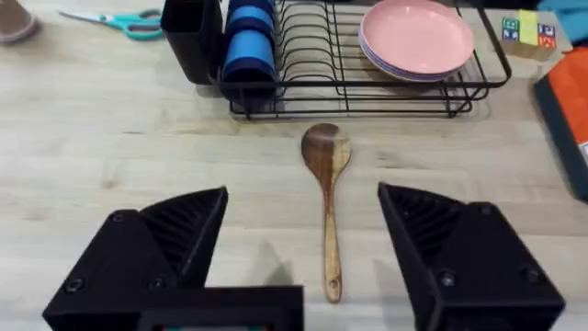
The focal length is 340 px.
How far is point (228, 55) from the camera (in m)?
0.462
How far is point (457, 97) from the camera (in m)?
0.500
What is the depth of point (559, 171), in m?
0.482
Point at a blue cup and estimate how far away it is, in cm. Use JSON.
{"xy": [250, 17], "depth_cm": 48.1}
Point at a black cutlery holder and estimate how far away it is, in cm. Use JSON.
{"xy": [193, 17], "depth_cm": 46.8}
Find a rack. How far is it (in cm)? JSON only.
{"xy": [332, 84], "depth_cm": 42.5}
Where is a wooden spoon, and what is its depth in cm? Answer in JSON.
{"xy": [325, 142], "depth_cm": 47.9}
